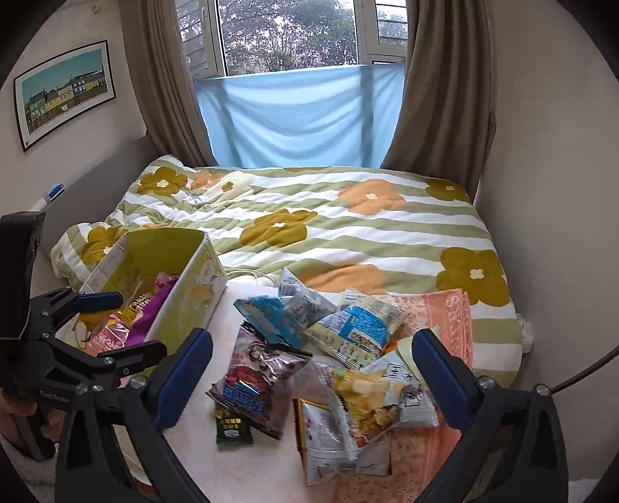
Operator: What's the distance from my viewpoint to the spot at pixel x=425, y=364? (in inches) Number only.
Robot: 4
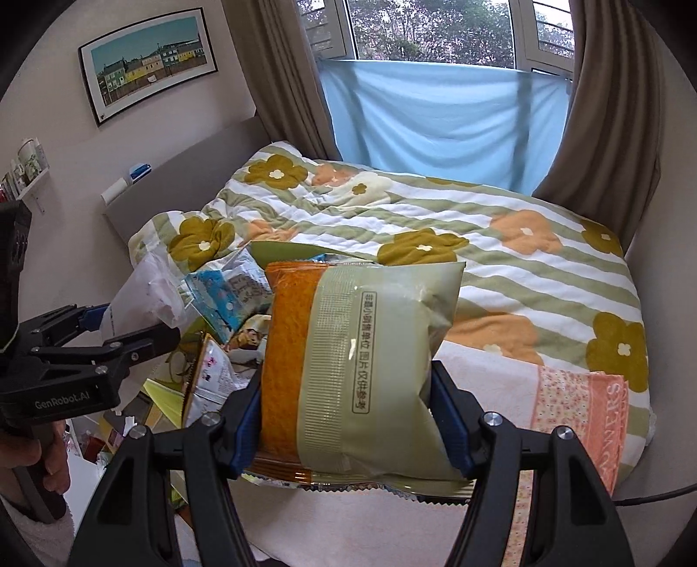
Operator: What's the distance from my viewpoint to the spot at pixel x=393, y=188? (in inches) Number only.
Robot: 40
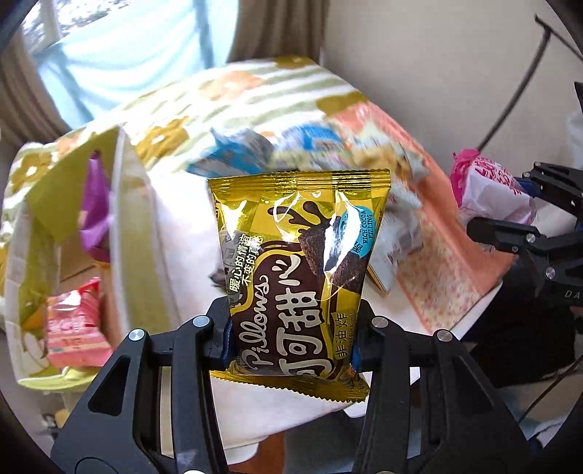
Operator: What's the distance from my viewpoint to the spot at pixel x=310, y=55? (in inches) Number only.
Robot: 41
